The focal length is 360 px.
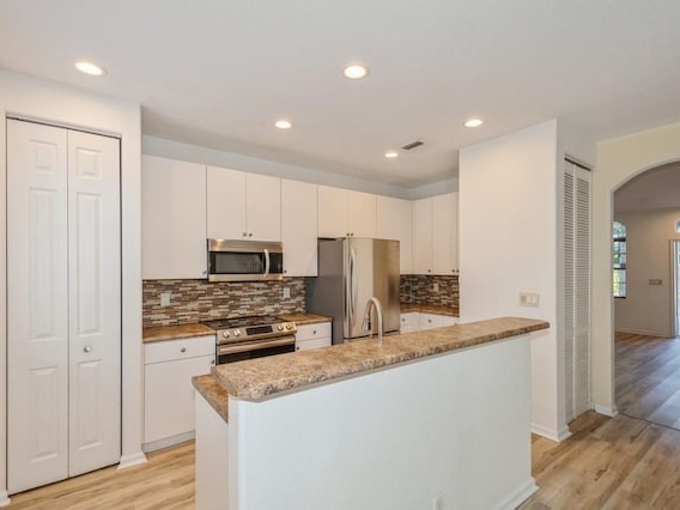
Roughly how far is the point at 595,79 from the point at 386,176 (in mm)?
2665

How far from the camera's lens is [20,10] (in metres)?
1.65

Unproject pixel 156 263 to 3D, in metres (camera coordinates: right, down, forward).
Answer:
(-1.53, 0.07, 3.01)

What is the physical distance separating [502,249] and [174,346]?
290 centimetres

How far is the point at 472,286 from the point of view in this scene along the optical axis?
3.47 meters

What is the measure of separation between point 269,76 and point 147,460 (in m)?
2.80

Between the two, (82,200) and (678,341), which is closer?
(82,200)

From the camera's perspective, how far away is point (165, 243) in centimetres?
306

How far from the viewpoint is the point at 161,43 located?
1893 millimetres

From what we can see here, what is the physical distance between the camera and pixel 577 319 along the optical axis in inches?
128

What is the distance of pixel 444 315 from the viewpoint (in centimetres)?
404

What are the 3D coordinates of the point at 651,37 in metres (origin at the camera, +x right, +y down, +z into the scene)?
(1.59, -1.10, 1.81)

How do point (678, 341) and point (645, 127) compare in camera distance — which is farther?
point (678, 341)

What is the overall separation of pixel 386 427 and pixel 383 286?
2.49m

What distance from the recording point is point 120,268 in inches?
99.5

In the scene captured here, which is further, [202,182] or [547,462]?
[202,182]

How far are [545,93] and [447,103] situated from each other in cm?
64

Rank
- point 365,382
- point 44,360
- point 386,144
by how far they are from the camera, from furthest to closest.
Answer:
point 386,144 > point 44,360 > point 365,382

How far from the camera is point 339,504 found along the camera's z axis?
1.31 meters

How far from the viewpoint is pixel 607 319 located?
11.2 feet

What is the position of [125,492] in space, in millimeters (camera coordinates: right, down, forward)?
(-1343, 1486, 2256)

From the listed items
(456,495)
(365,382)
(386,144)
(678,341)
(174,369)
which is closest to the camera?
(365,382)

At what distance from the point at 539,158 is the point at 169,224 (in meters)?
3.16
